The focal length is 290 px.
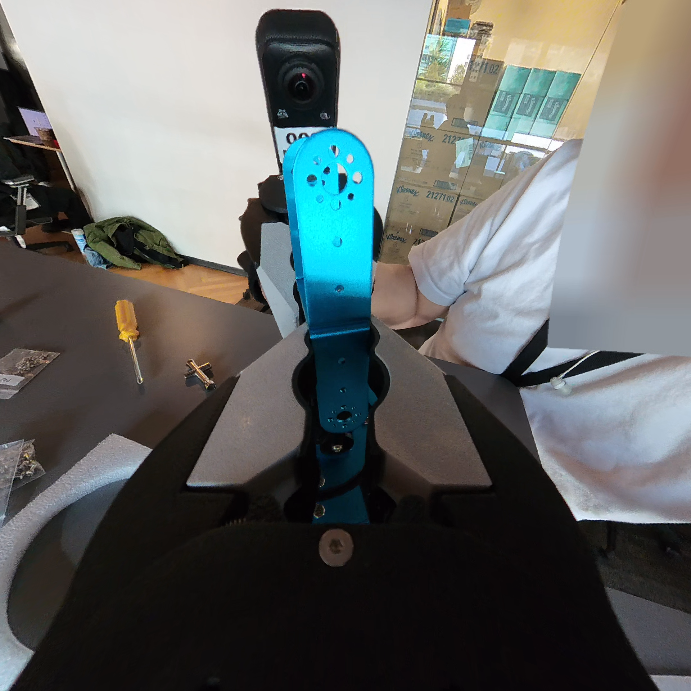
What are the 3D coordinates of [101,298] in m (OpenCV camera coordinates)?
(-0.314, -0.060, 0.373)

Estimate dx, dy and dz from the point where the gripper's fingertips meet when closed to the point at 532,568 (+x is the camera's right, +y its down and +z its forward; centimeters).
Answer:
(3.3, 5.3, -10.2)

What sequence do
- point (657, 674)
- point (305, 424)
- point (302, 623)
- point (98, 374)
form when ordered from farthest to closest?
point (657, 674)
point (98, 374)
point (305, 424)
point (302, 623)

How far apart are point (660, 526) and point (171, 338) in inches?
87.00

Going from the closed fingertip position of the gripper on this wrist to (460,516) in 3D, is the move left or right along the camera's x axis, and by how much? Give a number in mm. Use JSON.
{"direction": "right", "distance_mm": 24}

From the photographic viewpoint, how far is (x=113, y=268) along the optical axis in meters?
2.626

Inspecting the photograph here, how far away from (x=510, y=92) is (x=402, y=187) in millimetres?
771

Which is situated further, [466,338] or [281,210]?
[466,338]

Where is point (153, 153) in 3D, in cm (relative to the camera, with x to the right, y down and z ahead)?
(-150.4, -150.6, 227.0)

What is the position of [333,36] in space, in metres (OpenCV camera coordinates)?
(-0.006, -0.159, 0.149)

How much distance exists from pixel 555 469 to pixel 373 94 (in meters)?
2.237

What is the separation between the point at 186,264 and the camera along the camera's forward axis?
286.7cm

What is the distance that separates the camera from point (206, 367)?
30.1 centimetres

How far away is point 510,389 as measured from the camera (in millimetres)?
347

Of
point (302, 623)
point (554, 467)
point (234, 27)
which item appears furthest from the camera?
point (234, 27)

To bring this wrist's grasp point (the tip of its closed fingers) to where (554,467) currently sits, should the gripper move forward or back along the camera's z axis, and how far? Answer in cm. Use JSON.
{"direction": "forward", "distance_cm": 17.5}

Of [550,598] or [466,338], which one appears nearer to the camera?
[550,598]

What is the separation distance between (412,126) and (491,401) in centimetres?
220.1

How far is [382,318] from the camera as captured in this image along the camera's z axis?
0.442 metres

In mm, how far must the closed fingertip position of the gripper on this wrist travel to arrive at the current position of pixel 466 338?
274

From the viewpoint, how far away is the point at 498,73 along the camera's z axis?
169.4cm

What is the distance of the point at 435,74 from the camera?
176.1cm

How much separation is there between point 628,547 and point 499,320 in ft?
5.881

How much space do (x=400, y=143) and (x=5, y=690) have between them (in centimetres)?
238.1

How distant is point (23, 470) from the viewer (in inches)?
8.13

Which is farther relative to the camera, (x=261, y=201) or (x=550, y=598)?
(x=261, y=201)

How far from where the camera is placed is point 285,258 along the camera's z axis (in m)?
0.174
